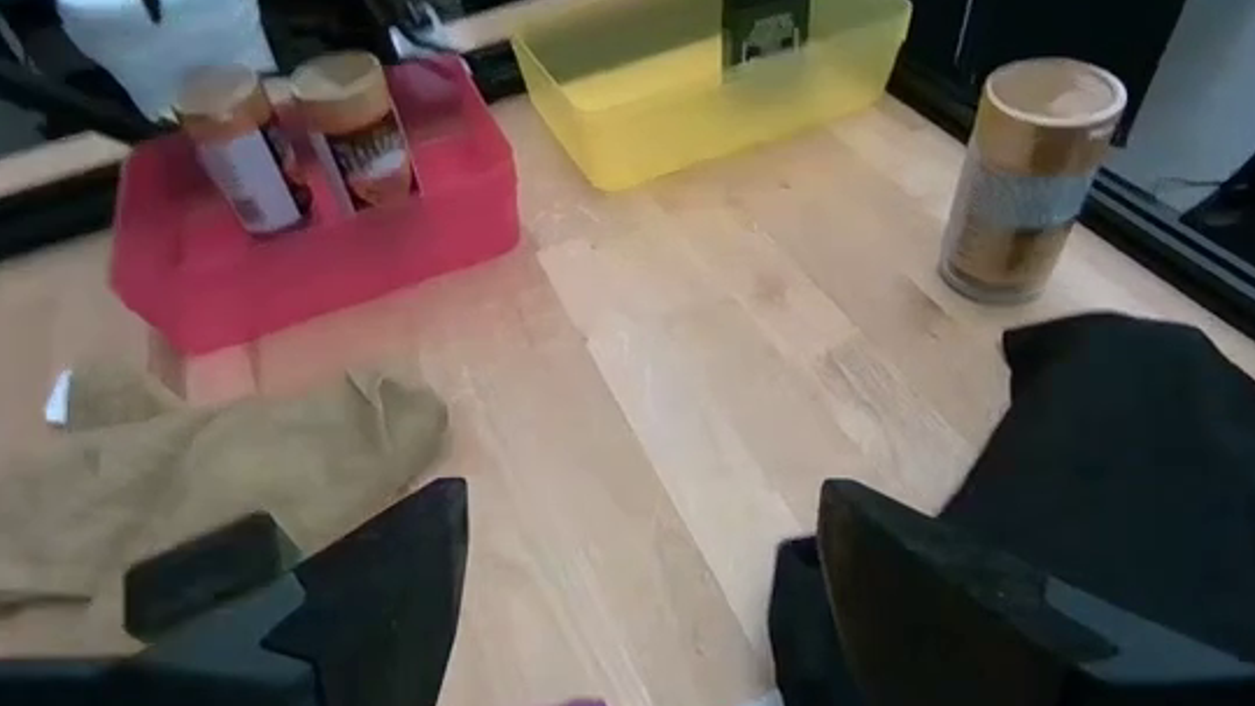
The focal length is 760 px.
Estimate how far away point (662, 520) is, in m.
0.357
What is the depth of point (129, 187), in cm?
51.7
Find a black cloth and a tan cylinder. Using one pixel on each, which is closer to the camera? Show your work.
Black cloth: pixel (1139, 481), depth ~ 29.1 cm
Tan cylinder: pixel (1051, 106), depth ~ 34.9 cm
Compare the depths: 29.1 < 34.9
Closer: black cloth
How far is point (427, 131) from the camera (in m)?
0.612
